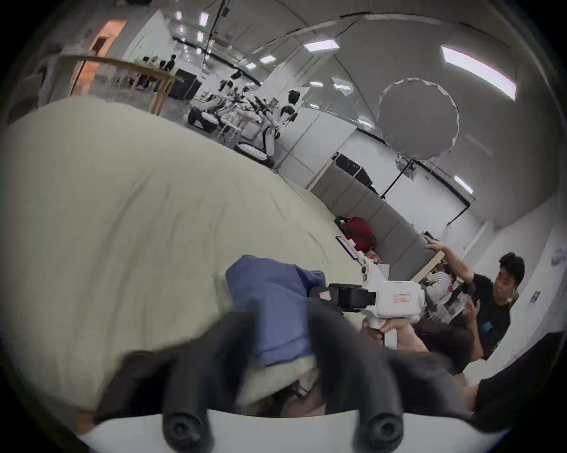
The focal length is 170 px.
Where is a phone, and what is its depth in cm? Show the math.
Pixel: (341, 239)
Endpoints: (338, 235), (357, 259)
Apparent size = sqrt((357 - 338)^2 + (259 - 235)^2) = 31 px
Real size ≈ 16.3 cm
Distance from the camera = focal length * real size / apparent size = 170 * 16.3 / 31 = 89.4 cm
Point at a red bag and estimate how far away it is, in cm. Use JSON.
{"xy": [355, 229], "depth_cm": 101.5}
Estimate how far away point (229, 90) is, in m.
2.585
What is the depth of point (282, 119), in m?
2.197
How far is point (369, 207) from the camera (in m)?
1.085
